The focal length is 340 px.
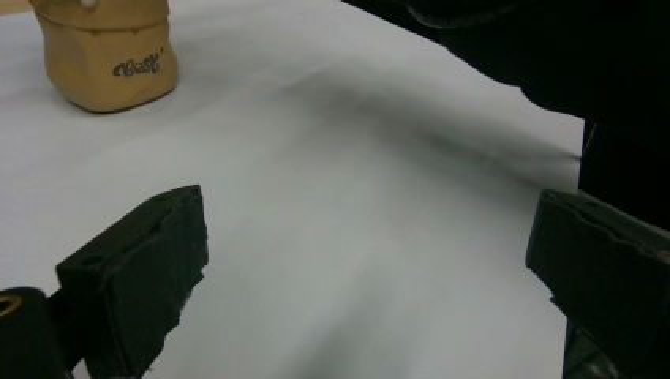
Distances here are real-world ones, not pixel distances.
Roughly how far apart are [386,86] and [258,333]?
0.940ft

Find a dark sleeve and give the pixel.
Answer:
(506, 48)

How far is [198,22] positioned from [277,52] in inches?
3.81

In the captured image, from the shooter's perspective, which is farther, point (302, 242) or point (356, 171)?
point (356, 171)

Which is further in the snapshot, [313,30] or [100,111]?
[313,30]

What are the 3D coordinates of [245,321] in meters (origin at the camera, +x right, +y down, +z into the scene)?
(-0.044, 0.064, 0.167)

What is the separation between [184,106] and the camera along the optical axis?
27.1cm

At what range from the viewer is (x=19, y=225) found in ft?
0.577

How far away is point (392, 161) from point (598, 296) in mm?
214

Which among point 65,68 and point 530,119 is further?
point 530,119

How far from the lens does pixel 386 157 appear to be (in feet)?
0.925

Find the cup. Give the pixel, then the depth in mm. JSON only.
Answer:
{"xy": [106, 51], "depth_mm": 218}

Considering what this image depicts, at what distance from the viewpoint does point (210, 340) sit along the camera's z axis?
15.8 centimetres

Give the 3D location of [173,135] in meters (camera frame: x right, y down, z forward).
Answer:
(-0.117, -0.039, 0.246)

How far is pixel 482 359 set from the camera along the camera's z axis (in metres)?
0.180

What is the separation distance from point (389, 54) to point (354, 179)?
0.243 m

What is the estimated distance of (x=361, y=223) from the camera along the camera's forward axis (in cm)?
22.7

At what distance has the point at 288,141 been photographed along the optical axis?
0.269m

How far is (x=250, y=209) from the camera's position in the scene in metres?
0.215
